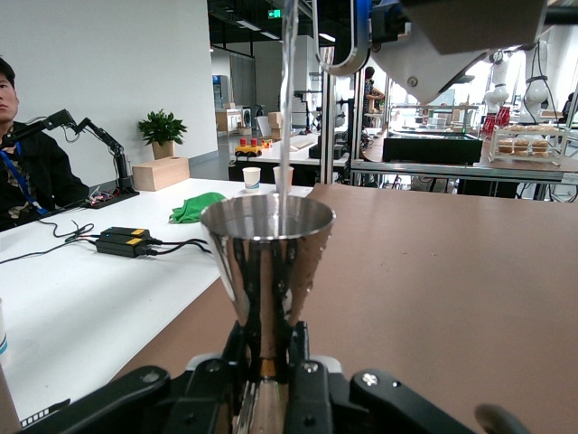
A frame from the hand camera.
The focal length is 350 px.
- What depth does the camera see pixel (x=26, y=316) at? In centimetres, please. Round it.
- Estimated at 56 cm.
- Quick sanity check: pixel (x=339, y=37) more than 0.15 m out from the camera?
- yes
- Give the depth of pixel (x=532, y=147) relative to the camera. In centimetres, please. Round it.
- Around 180 cm.
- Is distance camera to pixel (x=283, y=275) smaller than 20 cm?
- yes
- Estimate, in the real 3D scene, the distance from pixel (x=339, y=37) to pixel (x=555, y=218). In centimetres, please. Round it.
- approx 104 cm
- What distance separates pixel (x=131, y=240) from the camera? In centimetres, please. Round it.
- It's about 79 cm away.
